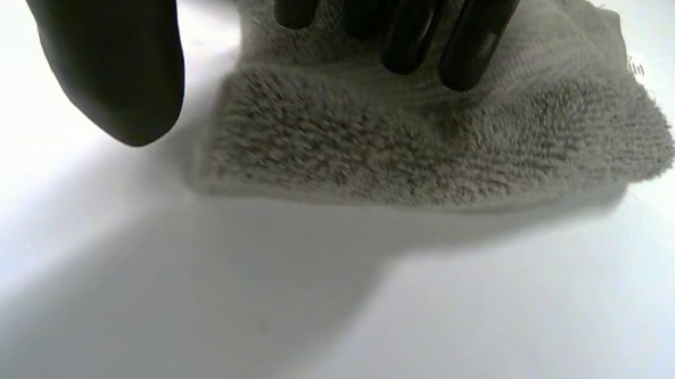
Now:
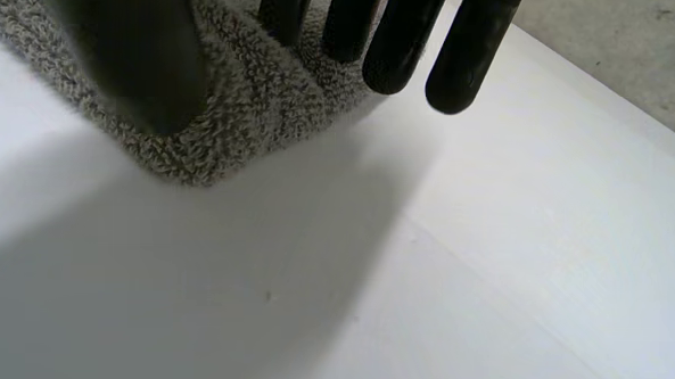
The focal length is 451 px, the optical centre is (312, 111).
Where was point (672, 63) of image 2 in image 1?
out of view
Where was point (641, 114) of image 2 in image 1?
out of view
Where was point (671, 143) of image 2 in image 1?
out of view
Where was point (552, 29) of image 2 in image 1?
out of view
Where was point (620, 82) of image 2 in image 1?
out of view
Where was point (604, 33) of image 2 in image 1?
out of view
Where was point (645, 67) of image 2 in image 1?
out of view
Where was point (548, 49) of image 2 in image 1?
out of view
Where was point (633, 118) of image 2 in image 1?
out of view
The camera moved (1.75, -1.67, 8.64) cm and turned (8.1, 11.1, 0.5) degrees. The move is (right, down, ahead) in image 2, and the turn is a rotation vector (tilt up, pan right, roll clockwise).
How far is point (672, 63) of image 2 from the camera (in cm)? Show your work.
In image 1: out of view, so can't triangulate
Depth by eye ≈ 55.1 cm
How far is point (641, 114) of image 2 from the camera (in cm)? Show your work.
In image 1: out of view, so can't triangulate
Depth by eye ≈ 55.3 cm
